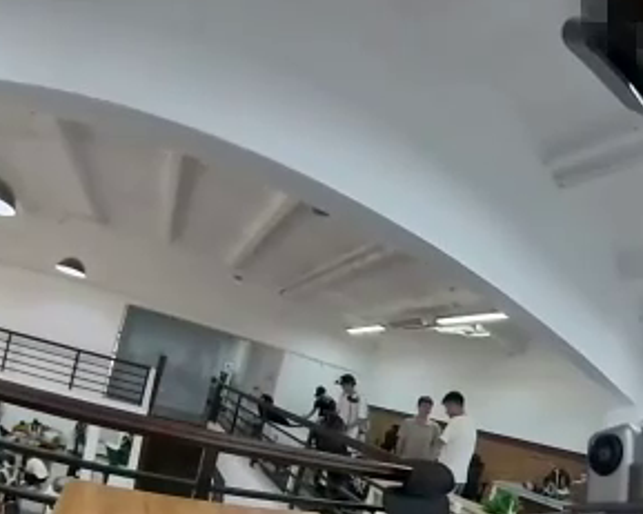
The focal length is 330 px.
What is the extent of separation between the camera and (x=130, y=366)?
553.5 cm

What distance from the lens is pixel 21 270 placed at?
5.112 meters

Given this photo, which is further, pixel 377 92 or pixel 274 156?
pixel 377 92

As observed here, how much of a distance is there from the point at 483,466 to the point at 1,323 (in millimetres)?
8767

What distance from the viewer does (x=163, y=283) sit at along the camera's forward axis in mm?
6145

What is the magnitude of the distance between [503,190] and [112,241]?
629.7 centimetres

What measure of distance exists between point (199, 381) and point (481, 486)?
17.826 feet

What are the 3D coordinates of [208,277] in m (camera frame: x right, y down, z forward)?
(-2.245, 0.328, 6.586)

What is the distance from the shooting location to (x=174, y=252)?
21.068 feet

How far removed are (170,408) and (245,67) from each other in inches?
240.18

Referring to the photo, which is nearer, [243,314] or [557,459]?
[557,459]

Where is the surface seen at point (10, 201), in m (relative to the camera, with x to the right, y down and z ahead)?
(-2.561, -0.691, 2.290)

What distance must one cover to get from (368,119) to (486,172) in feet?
3.043

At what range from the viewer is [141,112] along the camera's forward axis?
1.266m

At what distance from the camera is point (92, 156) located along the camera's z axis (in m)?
4.149

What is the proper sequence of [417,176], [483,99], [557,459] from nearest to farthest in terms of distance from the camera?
[417,176], [483,99], [557,459]

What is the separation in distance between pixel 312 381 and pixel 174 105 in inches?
229.28

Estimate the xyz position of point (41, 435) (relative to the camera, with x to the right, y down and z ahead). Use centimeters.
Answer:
(-629.1, 352.9, 521.8)

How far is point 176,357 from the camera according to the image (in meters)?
6.017

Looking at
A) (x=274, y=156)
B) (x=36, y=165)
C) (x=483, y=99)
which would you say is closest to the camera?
(x=274, y=156)

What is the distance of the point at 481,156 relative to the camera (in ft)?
7.491

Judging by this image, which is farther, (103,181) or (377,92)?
(103,181)

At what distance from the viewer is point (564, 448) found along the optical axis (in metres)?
3.574
